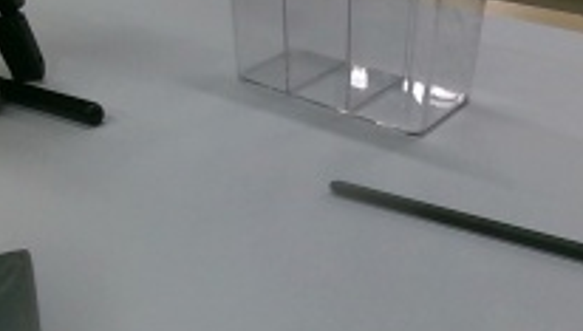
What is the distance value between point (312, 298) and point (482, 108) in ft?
0.56

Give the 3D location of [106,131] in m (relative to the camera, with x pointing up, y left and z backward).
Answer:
(0.017, 0.097, -0.324)

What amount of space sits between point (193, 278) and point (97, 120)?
0.14 metres

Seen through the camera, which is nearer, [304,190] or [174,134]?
[304,190]

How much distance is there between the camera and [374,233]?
9.60 inches

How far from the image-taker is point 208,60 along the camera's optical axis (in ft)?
1.32

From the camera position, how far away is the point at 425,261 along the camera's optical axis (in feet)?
0.75

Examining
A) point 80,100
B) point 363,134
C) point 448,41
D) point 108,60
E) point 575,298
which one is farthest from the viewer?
point 108,60

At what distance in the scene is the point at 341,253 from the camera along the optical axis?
0.768ft

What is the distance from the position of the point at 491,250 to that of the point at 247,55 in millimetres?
189

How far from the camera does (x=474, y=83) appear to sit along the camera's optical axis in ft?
1.18

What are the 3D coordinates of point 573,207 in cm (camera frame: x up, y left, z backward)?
(-1.8, -11.6, -25.4)

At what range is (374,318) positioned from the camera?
0.20m

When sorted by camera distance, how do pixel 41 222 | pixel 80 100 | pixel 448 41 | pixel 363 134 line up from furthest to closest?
1. pixel 80 100
2. pixel 363 134
3. pixel 448 41
4. pixel 41 222

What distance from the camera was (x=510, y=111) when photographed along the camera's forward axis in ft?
1.08

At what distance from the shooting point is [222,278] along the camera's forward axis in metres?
0.22

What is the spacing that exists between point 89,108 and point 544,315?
0.24 m

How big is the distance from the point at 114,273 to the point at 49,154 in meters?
0.11

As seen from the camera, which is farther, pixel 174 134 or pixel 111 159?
pixel 174 134

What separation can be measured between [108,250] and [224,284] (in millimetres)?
53

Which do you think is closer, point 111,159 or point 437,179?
point 437,179

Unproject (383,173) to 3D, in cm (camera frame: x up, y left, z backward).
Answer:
(-0.4, -4.1, -28.0)

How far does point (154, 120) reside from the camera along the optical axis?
33.3 centimetres
